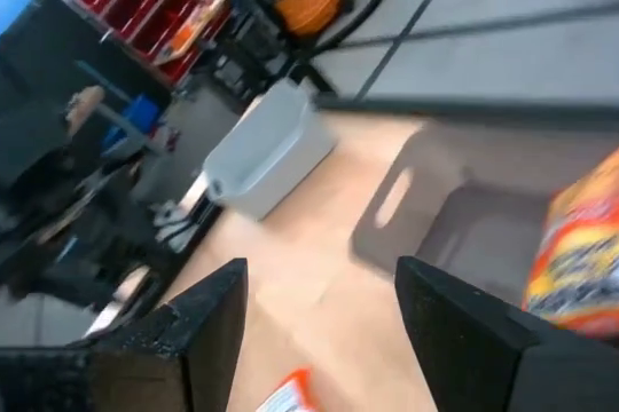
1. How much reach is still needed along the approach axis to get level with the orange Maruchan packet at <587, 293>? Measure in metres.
0.067
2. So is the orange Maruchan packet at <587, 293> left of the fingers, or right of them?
right
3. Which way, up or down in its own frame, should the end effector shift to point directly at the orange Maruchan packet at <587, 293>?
down
